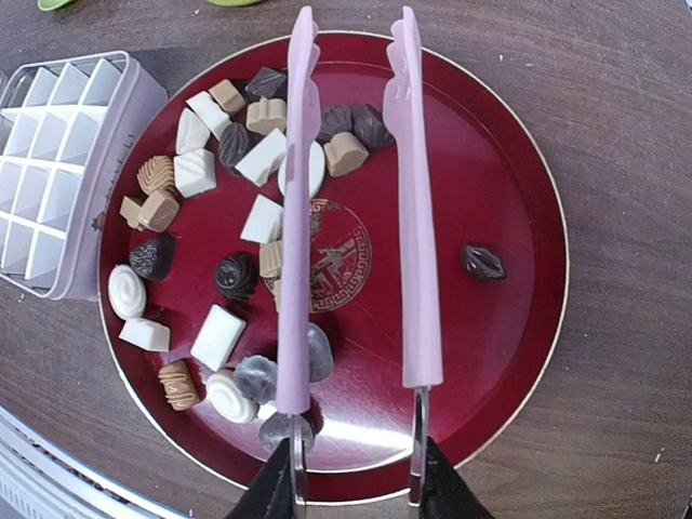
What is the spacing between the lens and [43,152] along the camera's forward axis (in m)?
0.21

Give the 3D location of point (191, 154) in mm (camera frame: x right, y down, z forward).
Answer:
(-106, -68, 223)

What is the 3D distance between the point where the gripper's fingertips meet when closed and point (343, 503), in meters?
0.12

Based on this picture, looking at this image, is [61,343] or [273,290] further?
[61,343]

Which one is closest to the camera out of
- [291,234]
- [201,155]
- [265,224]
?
[291,234]

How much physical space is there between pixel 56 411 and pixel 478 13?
1.612ft

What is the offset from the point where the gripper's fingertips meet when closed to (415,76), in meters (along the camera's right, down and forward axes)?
(0.017, -0.107, 0.004)

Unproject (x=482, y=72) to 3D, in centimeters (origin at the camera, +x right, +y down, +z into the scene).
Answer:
(9.5, -13.4, 23.3)

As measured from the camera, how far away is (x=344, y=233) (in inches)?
8.76

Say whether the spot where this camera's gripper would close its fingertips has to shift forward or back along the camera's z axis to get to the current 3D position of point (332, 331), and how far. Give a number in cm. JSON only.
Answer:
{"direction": "forward", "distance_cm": 12.5}

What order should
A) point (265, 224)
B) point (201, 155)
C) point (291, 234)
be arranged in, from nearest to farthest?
point (291, 234)
point (265, 224)
point (201, 155)

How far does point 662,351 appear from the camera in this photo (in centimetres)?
19.7

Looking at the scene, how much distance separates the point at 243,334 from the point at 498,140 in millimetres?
206

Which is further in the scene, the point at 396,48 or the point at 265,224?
the point at 265,224

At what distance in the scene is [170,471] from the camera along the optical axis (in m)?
0.22

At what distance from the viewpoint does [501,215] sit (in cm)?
21.6

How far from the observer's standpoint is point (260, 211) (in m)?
0.20

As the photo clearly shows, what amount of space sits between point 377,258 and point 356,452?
0.12 metres

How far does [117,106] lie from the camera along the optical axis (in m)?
0.20

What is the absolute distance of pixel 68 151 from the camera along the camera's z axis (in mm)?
206

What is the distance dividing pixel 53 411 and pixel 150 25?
0.37 meters

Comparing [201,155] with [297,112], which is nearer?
[297,112]

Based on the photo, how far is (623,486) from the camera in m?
0.19

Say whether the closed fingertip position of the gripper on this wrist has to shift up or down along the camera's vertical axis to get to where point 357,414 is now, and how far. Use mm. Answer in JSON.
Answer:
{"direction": "down", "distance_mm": 41}

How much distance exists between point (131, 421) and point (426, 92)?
320 millimetres

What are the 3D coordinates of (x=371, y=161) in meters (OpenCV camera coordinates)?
(0.013, -0.060, 0.227)

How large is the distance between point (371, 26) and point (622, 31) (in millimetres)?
237
